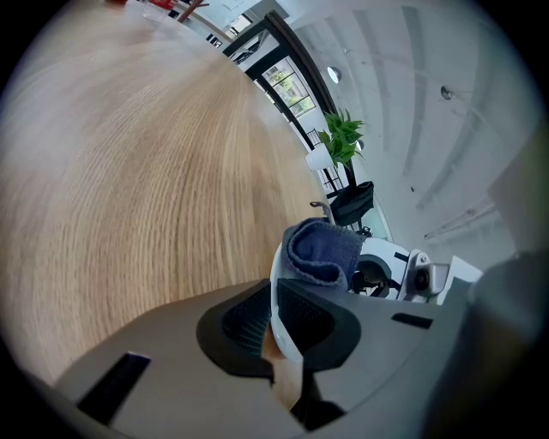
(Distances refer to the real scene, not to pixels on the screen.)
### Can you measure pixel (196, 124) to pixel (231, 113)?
8.4 centimeters

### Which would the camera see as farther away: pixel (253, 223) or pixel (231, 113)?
pixel (231, 113)

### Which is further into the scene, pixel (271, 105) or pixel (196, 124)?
pixel (271, 105)

